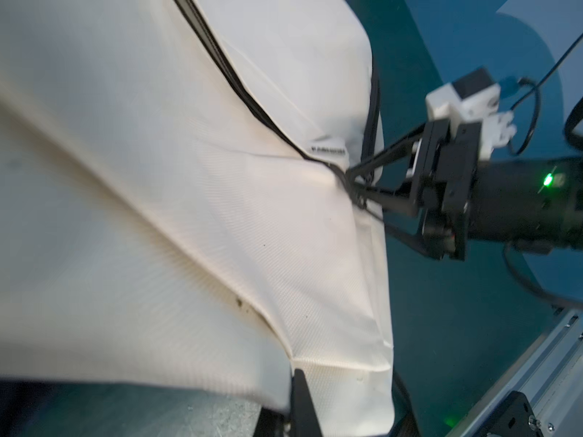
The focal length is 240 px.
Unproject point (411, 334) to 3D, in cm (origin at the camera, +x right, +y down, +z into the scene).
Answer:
(13.2, 12.0, 27.0)

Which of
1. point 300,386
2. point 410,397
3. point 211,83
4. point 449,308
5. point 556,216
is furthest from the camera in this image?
point 449,308

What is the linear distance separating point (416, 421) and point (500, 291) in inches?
8.27

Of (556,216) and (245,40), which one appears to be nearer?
(556,216)

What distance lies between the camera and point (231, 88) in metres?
0.201

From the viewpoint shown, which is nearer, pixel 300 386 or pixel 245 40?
pixel 300 386

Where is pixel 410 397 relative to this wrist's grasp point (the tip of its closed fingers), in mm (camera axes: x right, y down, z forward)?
(126, 122, 158)

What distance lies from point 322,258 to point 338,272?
18mm

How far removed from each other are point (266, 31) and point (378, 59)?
20.1cm

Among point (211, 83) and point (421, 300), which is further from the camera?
point (421, 300)

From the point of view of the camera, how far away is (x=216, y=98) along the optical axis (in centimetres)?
18.8

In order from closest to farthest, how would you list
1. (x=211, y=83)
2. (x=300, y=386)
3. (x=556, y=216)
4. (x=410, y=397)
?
(x=300, y=386) → (x=556, y=216) → (x=211, y=83) → (x=410, y=397)

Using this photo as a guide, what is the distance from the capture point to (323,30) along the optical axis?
0.271 meters

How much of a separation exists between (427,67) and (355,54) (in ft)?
0.611

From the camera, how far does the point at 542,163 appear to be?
0.531ft

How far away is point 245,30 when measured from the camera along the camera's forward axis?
8.60 inches

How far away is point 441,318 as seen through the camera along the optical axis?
0.291 metres

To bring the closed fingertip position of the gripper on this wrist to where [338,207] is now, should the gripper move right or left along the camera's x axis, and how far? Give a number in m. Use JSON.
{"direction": "right", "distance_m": 0.043}

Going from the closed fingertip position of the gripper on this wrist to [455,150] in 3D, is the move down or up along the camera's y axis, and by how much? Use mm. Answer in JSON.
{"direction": "up", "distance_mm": 96}

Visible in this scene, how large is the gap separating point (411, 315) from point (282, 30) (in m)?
0.313

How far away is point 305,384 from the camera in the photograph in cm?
8.1

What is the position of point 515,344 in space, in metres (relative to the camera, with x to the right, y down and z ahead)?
(0.300, 0.158, 0.327)

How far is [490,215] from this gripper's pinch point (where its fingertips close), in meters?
0.161

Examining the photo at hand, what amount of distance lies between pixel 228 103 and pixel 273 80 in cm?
5.8

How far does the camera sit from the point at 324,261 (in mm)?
197

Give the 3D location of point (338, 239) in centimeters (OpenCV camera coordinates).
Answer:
(3.9, 1.7, 20.8)

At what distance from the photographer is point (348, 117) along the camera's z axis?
0.275 m
